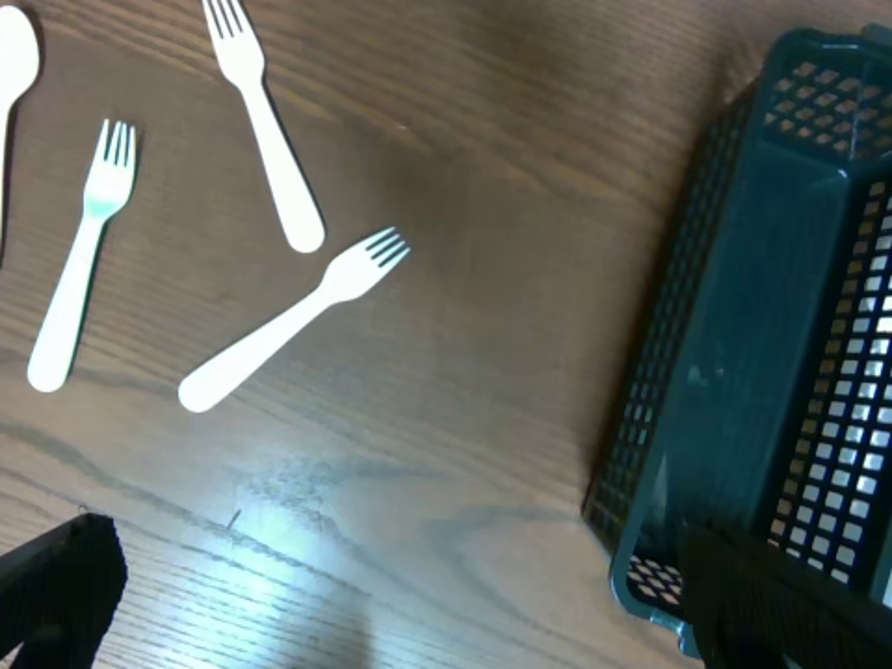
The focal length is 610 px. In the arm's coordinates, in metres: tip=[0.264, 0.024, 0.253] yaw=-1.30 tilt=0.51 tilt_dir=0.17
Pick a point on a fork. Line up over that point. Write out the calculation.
Fork: pixel (112, 173)
Spot straight below the gripper: (365, 415)
Error right in the picture ≈ -0.151 m
Error up in the picture ≈ 0.140 m
Picture right, in the arm's axes = (cos(yaw), sin(yaw)) = (cos(-1.30), sin(-1.30)) = (0.267, -0.964)
Picture up, in the arm's axes = (-sin(yaw), cos(yaw)) = (0.964, 0.267)
Move = error right × picture right + error up × picture up = -0.151 × (0.267, -0.964) + 0.140 × (0.964, 0.267) = (0.095, 0.183) m
Target = tip + move = (0.264, 0.024) + (0.095, 0.183) = (0.359, 0.207) m
Length of the move = √(0.095² + 0.183²) = 0.206 m
Lined up before moving (within 0.02 m)? 0.206 ≥ 0.02, so no
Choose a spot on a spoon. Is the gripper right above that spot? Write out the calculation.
Spoon: pixel (8, 58)
Spot straight below the gripper: (365, 415)
Error right in the picture ≈ -0.214 m
Error up in the picture ≈ 0.207 m
Picture right, in the arm's axes = (cos(yaw), sin(yaw)) = (cos(-1.30), sin(-1.30)) = (0.267, -0.964)
Picture up, in the arm's axes = (-sin(yaw), cos(yaw)) = (0.964, 0.267)
Move = error right × picture right + error up × picture up = -0.214 × (0.267, -0.964) + 0.207 × (0.964, 0.267) = (0.142, 0.262) m
Target = tip + move = (0.264, 0.024) + (0.142, 0.262) = (0.406, 0.286) m
Length of the move = √(0.142² + 0.262²) = 0.298 m
Lined up (within 0.02 m)? 0.298 ≥ 0.02, so no
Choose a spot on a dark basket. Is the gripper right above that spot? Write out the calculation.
Dark basket: pixel (813, 318)
Spot straight below the gripper: (365, 415)
Error right in the picture ≈ 0.276 m
Error up in the picture ≈ 0.063 m
Picture right, in the arm's axes = (cos(yaw), sin(yaw)) = (cos(-1.30), sin(-1.30)) = (0.267, -0.964)
Picture up, in the arm's axes = (-sin(yaw), cos(yaw)) = (0.964, 0.267)
Move = error right × picture right + error up × picture up = 0.276 × (0.267, -0.964) + 0.063 × (0.964, 0.267) = (0.134, -0.249) m
Target = tip + move = (0.264, 0.024) + (0.134, -0.249) = (0.398, -0.225) m
Length of the move = √(0.134² + (-0.249)²) = 0.283 m
Lined up (within 0.02 m)? 0.283 ≥ 0.02, so no
